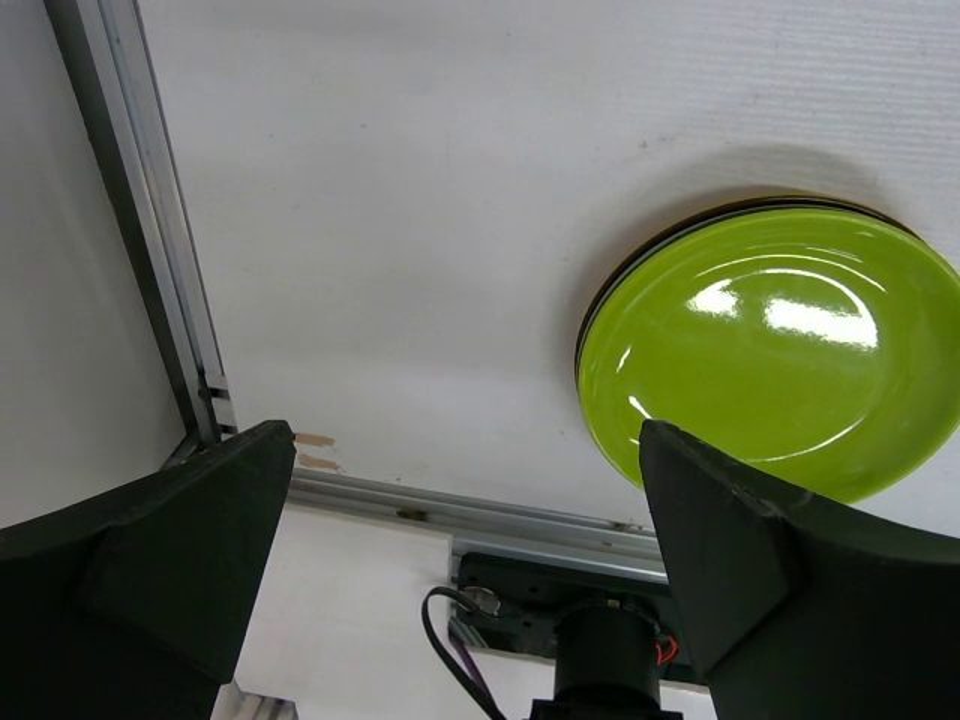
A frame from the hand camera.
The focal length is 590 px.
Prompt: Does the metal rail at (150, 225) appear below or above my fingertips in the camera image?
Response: In the camera image, the metal rail at (150, 225) is above the fingertips.

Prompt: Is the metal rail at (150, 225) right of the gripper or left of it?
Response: The answer is left.

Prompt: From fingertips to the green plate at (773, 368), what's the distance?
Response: The green plate at (773, 368) is 17.0 centimetres away.

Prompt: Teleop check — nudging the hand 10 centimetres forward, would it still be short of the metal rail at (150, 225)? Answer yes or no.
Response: yes

